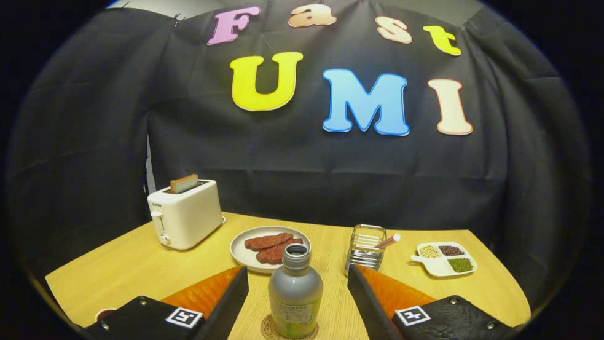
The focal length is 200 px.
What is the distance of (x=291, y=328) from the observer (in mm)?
161

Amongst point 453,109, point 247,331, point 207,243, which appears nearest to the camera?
point 247,331

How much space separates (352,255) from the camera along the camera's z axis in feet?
1.154

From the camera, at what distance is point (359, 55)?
2.096ft

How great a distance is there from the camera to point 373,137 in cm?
66.6

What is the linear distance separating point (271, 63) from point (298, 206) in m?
0.674

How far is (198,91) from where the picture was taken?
0.786m

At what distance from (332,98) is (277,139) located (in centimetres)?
26.8

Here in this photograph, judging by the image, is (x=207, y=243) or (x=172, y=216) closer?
(x=172, y=216)

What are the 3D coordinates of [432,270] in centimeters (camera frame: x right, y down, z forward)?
(27.6, 23.1, 30.3)

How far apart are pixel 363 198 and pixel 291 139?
356 millimetres

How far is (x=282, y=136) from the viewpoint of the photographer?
0.735 meters

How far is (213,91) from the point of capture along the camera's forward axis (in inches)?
30.38

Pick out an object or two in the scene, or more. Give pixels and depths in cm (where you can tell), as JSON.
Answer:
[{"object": "wire holder", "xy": [365, 248]}, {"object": "tabletop", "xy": [105, 275]}, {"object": "bottle", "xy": [295, 299], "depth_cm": 14.4}, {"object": "round coaster", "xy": [289, 337], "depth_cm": 17.0}, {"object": "toaster", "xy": [185, 212], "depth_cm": 42.8}]

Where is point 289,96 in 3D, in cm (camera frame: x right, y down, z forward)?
(-4.5, -31.8, 71.4)

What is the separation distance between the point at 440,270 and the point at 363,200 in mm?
416

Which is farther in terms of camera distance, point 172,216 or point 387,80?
point 387,80

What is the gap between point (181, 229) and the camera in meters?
0.413
